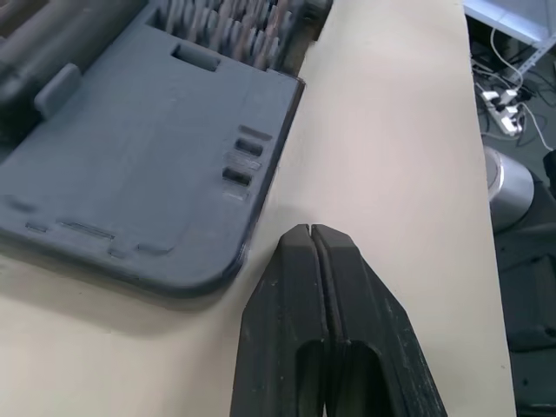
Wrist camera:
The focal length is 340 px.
Need depth of the spot at pixel x=141, y=78 from the camera.
Options: 0.165 m | 0.093 m
0.093 m
depth from camera for the spot at pixel x=186, y=171
Options: 0.170 m | 0.083 m | 0.119 m
0.083 m
Find the distance between the spot at pixel x=30, y=254 and the camera.
Options: 0.074 m | 0.125 m
0.074 m
What distance separates the spot at pixel x=9, y=162 from the camera?
Options: 0.073 m | 0.104 m | 0.050 m
0.073 m
